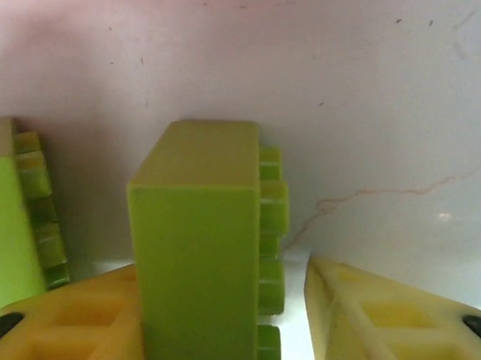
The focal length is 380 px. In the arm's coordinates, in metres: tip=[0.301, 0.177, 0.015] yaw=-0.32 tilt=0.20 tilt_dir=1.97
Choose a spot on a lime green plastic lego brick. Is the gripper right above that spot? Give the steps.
Lime green plastic lego brick: pixel (197, 237)
Spot straight below the gripper: (245, 275)
Offset right in the image ~ -0.004 m
Offset up in the image ~ 0.029 m
Image right, in the arm's axes = (cos(yaw), sin(yaw)) = (cos(-0.32), sin(-0.32)) = (0.949, -0.315)
Image up, in the arm's axes = (-sin(yaw), cos(yaw)) = (0.315, 0.949)
Move = offset right * image right + offset up * image up = -0.004 * (0.949, -0.315) + 0.029 * (0.315, 0.949) = (0.005, 0.029) m
New position = tip + move = (0.301, 0.177) + (0.005, 0.029) = (0.306, 0.206) m
Length of the move = sqrt(0.005**2 + 0.029**2) = 0.029 m
Lined up (within 0.02 m)? 0.029 >= 0.02, so no
